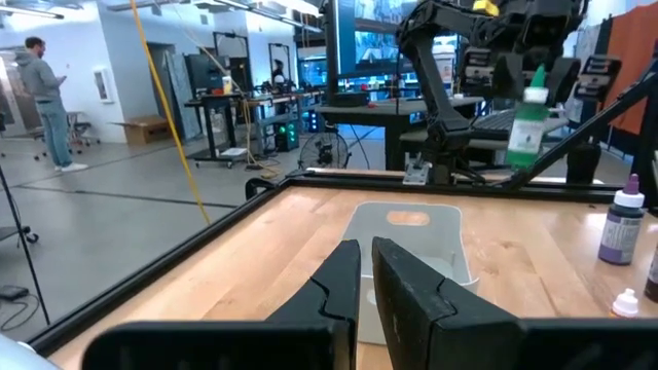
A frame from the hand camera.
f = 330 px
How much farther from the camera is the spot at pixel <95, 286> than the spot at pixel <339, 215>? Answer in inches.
51 in.
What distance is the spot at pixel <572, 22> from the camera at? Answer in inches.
16 in.
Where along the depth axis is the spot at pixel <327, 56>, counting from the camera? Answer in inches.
50 in.
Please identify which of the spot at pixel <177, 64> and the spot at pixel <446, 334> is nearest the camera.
The spot at pixel <446, 334>.
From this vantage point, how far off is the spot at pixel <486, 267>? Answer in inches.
18 in.
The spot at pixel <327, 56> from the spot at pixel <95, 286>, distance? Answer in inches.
74 in.
